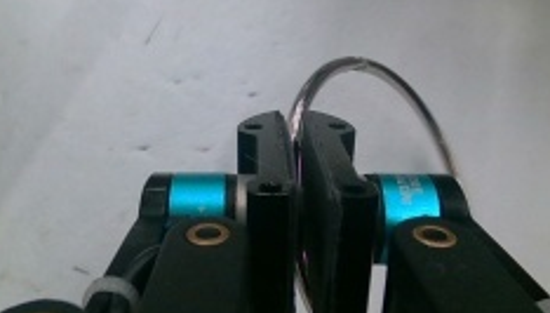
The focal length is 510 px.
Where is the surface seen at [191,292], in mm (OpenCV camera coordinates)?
(-10, 17, 62)

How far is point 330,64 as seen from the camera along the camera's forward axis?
0.185 metres

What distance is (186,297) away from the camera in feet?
0.199

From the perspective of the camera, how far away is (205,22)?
0.187 metres

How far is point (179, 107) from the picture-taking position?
0.555 ft

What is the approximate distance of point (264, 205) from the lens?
8.3 cm

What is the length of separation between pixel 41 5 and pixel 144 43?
0.041 meters

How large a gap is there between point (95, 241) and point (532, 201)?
0.464 feet

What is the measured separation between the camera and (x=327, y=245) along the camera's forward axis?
8.3 centimetres

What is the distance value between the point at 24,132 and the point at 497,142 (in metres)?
0.159

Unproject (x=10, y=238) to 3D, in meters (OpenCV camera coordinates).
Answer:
(-0.075, 0.023, 0.140)

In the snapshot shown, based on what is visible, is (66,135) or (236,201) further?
(66,135)

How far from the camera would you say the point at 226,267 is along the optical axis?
6.6cm

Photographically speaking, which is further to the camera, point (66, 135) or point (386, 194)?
point (66, 135)

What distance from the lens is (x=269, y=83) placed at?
180 millimetres

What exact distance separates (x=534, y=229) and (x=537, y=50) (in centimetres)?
7.9

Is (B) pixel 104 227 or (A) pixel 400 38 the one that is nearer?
(B) pixel 104 227
